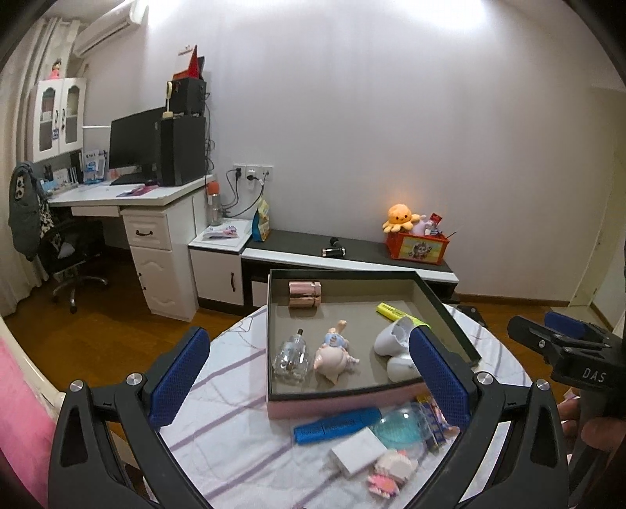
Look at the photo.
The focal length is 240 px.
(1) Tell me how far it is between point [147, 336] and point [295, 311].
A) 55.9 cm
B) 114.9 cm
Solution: B)
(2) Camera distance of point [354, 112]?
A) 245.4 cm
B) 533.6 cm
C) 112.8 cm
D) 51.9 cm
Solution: C)
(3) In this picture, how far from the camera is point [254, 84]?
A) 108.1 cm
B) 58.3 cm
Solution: A)
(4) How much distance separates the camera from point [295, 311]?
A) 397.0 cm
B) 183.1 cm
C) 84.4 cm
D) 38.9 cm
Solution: D)
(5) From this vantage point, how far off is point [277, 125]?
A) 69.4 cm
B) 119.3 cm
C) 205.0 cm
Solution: B)
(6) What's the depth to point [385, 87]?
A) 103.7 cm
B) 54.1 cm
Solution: A)
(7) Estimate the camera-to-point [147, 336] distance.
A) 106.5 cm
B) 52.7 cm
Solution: A)
